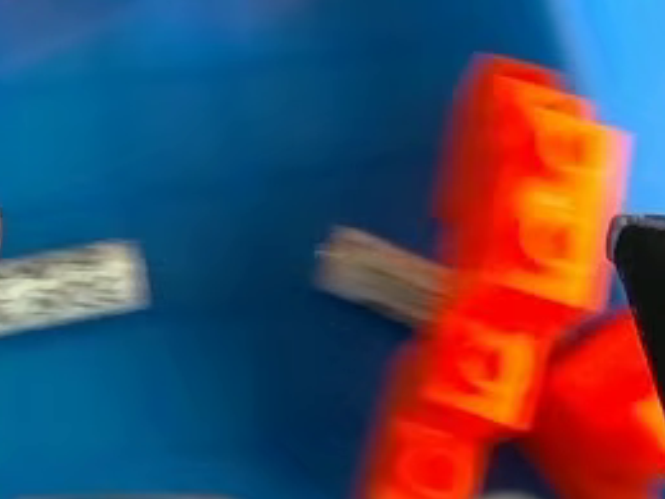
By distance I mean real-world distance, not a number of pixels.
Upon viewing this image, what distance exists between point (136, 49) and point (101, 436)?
0.259 feet

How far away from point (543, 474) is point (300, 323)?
52 mm

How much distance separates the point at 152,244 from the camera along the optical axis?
0.19 meters

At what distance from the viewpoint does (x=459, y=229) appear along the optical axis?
18.5cm

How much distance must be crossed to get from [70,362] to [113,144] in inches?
1.74

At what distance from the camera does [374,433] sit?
0.18 m

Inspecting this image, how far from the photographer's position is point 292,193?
0.646 feet

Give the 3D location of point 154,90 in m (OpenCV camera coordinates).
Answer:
(-0.036, -0.032, 0.200)

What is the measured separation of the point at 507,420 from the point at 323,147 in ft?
0.22

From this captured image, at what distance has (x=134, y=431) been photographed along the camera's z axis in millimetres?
174

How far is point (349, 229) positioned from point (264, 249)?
0.056ft

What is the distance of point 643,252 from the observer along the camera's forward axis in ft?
0.33

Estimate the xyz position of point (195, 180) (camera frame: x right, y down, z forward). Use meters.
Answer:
(-0.027, -0.014, 0.195)

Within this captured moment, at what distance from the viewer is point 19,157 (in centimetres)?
18.8

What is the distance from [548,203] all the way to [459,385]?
0.03 metres

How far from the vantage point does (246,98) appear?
0.20 meters

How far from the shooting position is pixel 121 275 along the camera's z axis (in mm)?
178

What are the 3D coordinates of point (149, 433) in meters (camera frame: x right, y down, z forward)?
(-0.032, 0.032, 0.174)
